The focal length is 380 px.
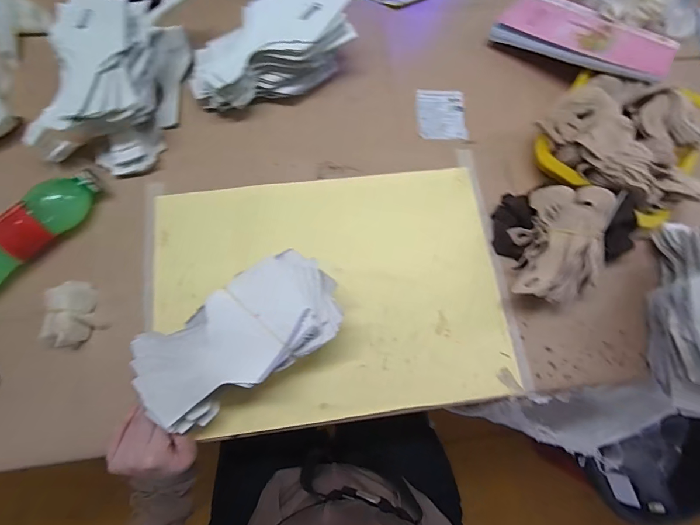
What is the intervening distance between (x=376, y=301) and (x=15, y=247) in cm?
43.9

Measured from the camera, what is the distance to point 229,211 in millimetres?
485

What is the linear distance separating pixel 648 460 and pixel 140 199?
1.187 m

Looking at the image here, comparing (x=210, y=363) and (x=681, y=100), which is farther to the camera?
(x=681, y=100)

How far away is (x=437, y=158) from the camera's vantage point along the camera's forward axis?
1.815ft

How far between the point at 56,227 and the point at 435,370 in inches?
19.79

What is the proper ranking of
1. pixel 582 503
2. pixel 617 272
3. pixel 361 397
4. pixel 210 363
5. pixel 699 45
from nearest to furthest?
pixel 210 363 → pixel 361 397 → pixel 617 272 → pixel 699 45 → pixel 582 503

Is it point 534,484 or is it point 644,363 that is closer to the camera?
point 644,363

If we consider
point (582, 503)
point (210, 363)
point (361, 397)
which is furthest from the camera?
point (582, 503)

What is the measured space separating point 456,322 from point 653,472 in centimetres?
81.0

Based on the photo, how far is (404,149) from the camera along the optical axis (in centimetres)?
55.7

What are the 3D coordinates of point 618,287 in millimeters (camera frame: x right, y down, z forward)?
(351, 32, 496)

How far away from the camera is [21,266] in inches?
18.18

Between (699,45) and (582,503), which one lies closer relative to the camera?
(699,45)

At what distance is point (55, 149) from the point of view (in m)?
0.512

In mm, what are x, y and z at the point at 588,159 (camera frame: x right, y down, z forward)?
(308, -133, 489)

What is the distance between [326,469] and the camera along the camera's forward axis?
52.0 cm

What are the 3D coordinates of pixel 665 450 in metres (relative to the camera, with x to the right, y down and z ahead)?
(0.741, 0.441, 0.892)

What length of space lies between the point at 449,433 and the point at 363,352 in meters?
0.897

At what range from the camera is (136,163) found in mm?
506

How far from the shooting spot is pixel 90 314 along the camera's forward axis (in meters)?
0.452

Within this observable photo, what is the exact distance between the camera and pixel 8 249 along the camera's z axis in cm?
44.7

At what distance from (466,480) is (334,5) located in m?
1.266
